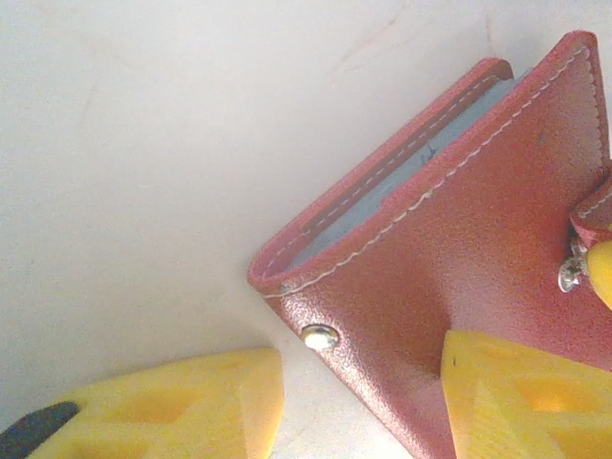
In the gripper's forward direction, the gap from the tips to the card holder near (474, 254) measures 0.006 m.
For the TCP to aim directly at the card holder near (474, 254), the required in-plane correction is 0.024 m right and 0.020 m up.
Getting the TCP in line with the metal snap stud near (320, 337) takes 0.006 m left and 0.014 m up.
